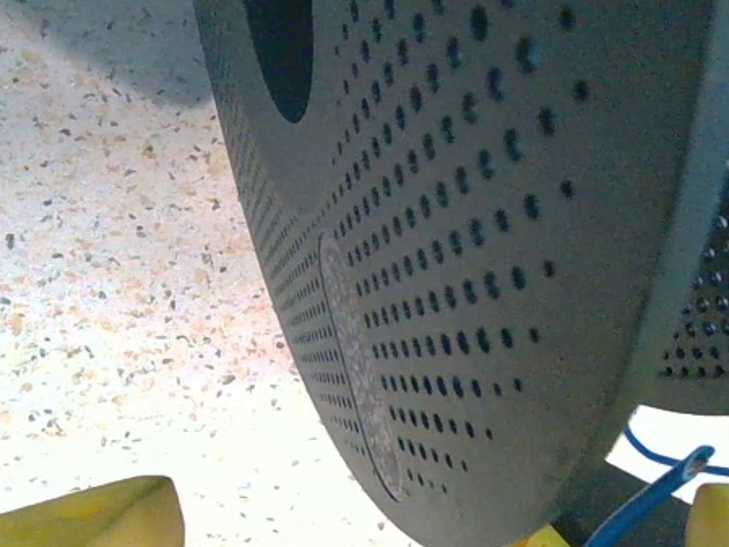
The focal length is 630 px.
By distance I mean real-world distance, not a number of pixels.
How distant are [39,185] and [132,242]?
0.098 feet

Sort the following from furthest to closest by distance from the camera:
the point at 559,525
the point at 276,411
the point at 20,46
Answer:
1. the point at 276,411
2. the point at 20,46
3. the point at 559,525

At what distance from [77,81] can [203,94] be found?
0.117 ft

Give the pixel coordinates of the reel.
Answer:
(521, 187)

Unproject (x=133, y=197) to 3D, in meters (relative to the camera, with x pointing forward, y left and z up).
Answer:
(0.203, 0.071, 0.024)

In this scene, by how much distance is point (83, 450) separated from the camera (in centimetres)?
20.8

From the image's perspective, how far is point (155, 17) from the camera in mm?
198

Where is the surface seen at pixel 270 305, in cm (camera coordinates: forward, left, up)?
(22.1, 3.2, -1.1)

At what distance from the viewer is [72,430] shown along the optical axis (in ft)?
0.675

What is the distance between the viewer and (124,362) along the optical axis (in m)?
0.208

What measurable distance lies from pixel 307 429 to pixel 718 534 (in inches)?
6.52

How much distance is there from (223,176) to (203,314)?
1.80 inches

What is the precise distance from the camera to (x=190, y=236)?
20.9cm

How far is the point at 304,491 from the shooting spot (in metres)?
0.232

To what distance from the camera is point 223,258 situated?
213 millimetres

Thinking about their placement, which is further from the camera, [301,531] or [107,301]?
[301,531]

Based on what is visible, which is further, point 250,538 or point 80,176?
point 250,538

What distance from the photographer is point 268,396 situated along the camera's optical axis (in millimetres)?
224
